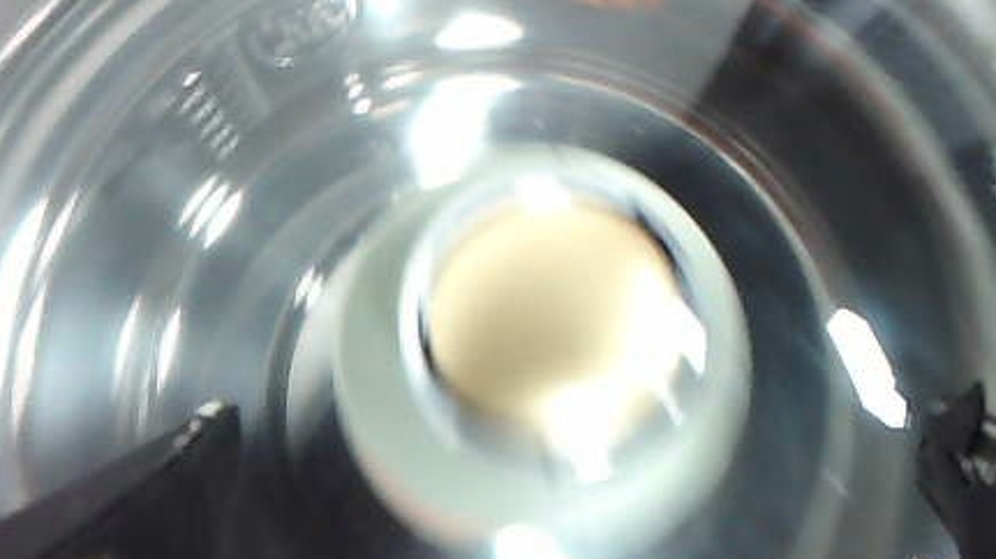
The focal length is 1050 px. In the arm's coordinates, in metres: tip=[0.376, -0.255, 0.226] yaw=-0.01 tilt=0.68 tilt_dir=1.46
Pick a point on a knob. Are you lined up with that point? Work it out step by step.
Knob: pixel (560, 329)
Going straight down, the gripper lands at: (568, 464)
Error right in the image ≈ -0.002 m
Error up in the image ≈ 0.019 m
Image right, in the arm's axes = (cos(yaw), sin(yaw)) = (cos(-0.01), sin(-0.01)) = (1.000, -0.010)
Image up, in the arm's axes = (-sin(yaw), cos(yaw)) = (0.010, 1.000)
Move = error right × image right + error up × image up = -0.002 × (1.000, -0.010) + 0.019 × (0.010, 1.000) = (-0.002, 0.019) m
Target = tip + move = (0.376, -0.255) + (-0.002, 0.019) = (0.374, -0.236) m
Length of the move = √((-0.002)² + 0.019²) = 0.019 m
Lined up (within 0.02 m)? 0.019 < 0.02, so yes
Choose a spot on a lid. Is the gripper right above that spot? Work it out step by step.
Lid: pixel (292, 84)
Going straight down, the gripper lands at: (568, 464)
Error right in the image ≈ -0.064 m
Error up in the image ≈ 0.099 m
Image right, in the arm's axes = (cos(yaw), sin(yaw)) = (cos(-0.01), sin(-0.01)) = (1.000, -0.010)
Image up, in the arm's axes = (-sin(yaw), cos(yaw)) = (0.010, 1.000)
Move = error right × image right + error up × image up = -0.064 × (1.000, -0.010) + 0.099 × (0.010, 1.000) = (-0.063, 0.100) m
Target = tip + move = (0.376, -0.255) + (-0.063, 0.100) = (0.313, -0.155) m
Length of the move = √((-0.063)² + 0.100²) = 0.118 m
Lined up (within 0.02 m)? 0.118 ≥ 0.02, so no
